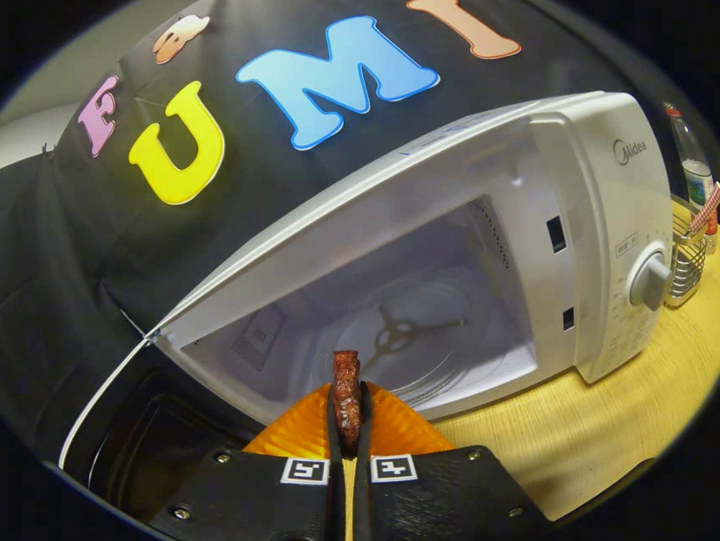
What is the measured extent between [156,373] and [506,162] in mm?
281

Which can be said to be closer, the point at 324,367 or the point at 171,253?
the point at 324,367

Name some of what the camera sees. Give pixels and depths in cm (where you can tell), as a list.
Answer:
- orange plate (308,428): 8.8 cm
- open microwave (608,216)

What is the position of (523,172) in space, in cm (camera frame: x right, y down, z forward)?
(7.1, -4.9, 9.5)

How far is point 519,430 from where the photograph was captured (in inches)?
6.31

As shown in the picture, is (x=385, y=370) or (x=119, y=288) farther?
(x=119, y=288)

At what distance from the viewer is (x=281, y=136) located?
0.48 meters

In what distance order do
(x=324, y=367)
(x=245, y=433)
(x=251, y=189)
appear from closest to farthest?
(x=245, y=433)
(x=324, y=367)
(x=251, y=189)

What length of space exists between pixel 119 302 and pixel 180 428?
0.82 m

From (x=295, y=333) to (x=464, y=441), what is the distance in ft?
0.88

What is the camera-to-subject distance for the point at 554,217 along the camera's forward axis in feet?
0.34

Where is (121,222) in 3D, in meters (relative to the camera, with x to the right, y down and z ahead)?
(-0.692, -0.167, 0.558)

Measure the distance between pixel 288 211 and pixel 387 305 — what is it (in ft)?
1.09

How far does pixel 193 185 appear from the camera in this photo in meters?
0.53

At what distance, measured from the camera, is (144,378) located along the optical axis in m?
0.15

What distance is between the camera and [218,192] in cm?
54.0

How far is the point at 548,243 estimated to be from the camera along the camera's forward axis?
11.5 centimetres

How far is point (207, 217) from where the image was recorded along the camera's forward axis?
0.56 meters
